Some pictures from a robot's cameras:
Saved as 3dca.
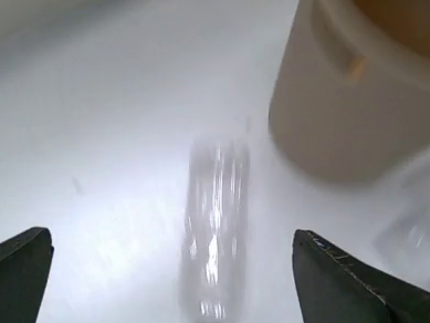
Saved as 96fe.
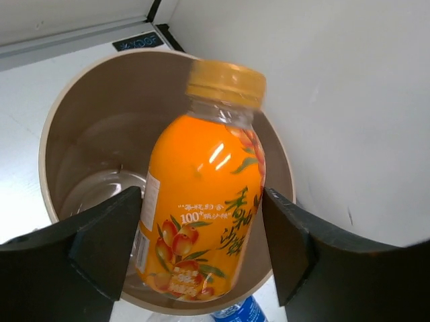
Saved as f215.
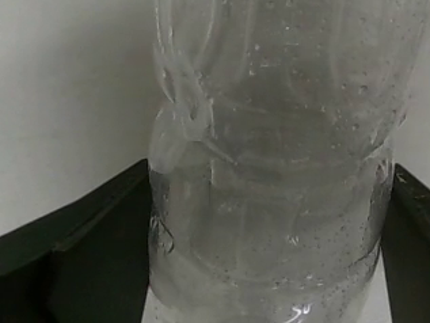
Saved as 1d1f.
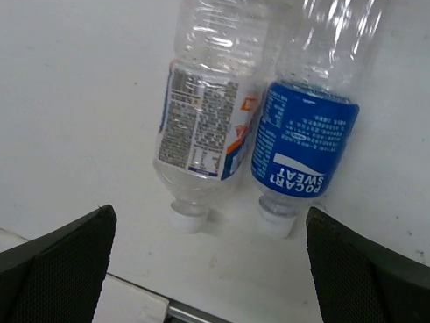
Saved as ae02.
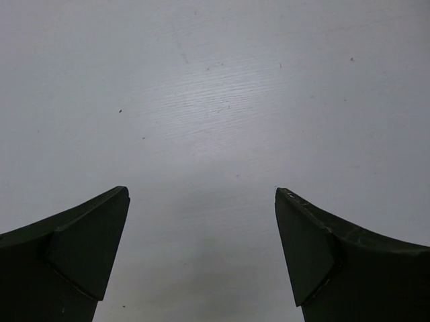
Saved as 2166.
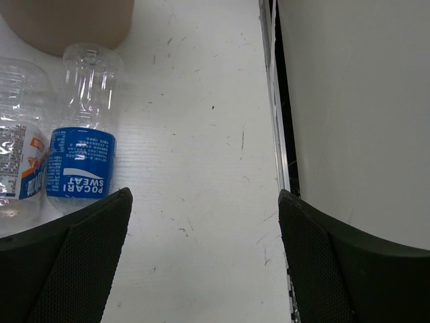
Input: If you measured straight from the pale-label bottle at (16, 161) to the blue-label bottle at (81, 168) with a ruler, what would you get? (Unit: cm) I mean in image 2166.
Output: Roughly 5.3 centimetres
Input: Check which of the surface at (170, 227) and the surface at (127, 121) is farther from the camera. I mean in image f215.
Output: The surface at (127, 121)
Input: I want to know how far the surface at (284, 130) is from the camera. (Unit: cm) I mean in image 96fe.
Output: Roughly 57.9 centimetres
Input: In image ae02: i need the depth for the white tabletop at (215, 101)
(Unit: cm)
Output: Roughly 32.4 centimetres
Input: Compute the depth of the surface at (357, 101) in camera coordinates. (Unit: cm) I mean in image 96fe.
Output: Roughly 45.4 centimetres
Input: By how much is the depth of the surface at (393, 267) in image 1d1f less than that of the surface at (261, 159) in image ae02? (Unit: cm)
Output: 24.1 centimetres
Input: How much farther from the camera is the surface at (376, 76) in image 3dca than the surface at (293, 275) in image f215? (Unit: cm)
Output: 16.0 centimetres
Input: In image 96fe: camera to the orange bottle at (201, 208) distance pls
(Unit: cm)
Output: Roughly 11.7 centimetres
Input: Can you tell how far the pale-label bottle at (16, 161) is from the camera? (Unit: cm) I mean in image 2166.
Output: Roughly 23.5 centimetres
